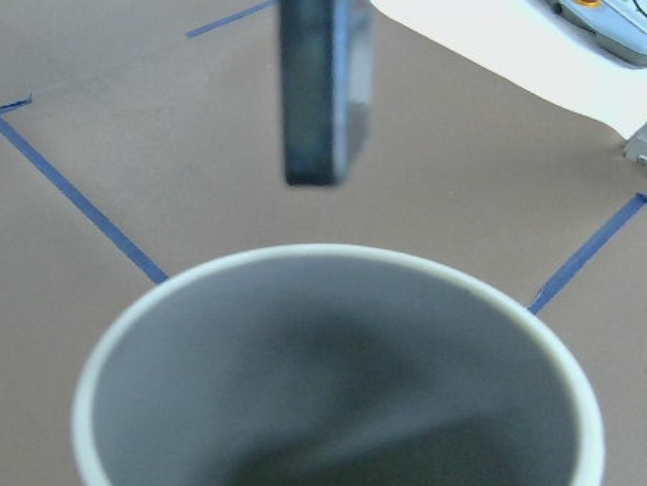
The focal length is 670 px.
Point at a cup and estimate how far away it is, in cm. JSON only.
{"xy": [347, 397], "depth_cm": 14.6}
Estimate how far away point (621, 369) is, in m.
0.41
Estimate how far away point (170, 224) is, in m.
0.47
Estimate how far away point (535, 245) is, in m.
0.48
